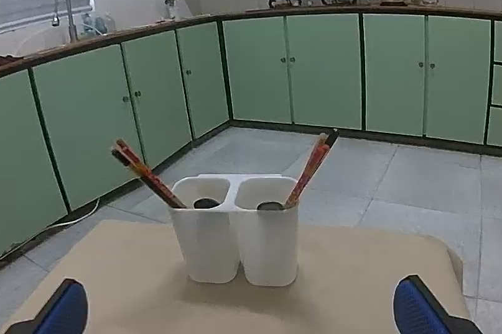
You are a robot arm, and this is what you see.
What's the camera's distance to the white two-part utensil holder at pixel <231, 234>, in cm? ~43cm
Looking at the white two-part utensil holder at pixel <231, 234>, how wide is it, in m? ~0.14m
